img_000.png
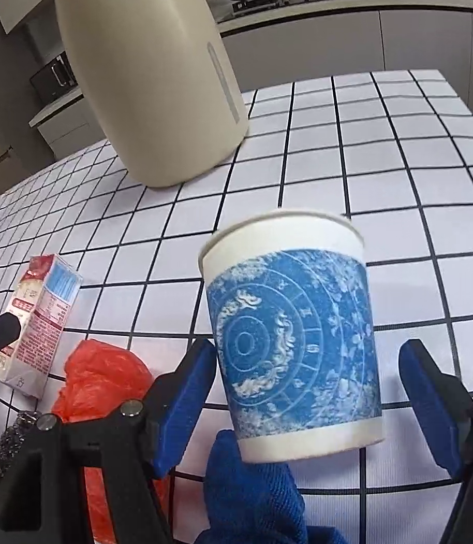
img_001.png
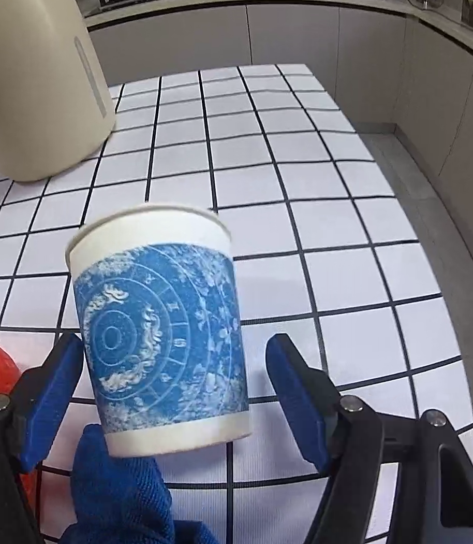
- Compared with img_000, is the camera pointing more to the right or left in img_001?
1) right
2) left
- 1) right
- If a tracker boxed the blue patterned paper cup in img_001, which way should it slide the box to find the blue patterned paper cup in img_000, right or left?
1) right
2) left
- 1) right
